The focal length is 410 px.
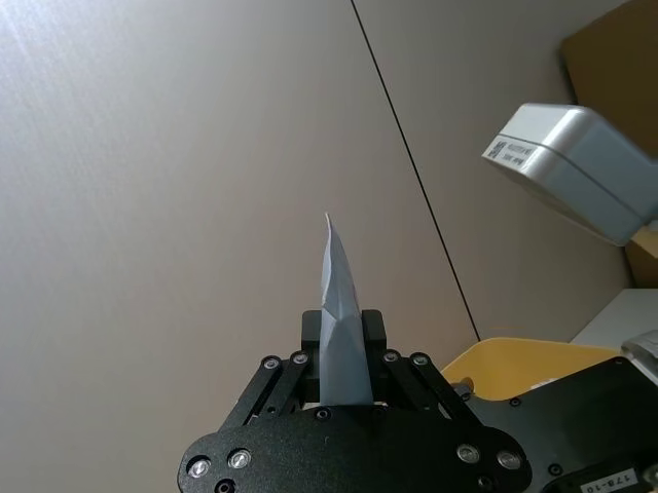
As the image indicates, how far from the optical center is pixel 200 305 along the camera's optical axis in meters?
0.41

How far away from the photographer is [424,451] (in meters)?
0.12

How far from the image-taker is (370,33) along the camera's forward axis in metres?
0.56

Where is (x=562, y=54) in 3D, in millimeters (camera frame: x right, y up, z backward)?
(461, 381, -787)

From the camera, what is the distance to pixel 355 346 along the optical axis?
149 millimetres

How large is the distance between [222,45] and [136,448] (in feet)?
1.41

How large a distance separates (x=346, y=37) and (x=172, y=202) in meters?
0.33

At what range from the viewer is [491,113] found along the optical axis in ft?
2.19

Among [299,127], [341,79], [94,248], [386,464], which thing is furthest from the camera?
[341,79]

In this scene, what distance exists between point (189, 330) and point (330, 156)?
26.5 centimetres

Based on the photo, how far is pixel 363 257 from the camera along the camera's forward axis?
1.698 feet

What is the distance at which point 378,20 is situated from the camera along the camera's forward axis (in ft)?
1.87

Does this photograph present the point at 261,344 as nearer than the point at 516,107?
Yes

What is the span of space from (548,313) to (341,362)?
672 mm

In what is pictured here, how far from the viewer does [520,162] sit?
0.381 ft

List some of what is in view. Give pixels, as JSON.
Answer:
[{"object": "tube", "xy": [338, 278]}]

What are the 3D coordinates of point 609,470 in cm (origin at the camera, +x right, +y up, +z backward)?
(10.7, -8.4, -15.2)
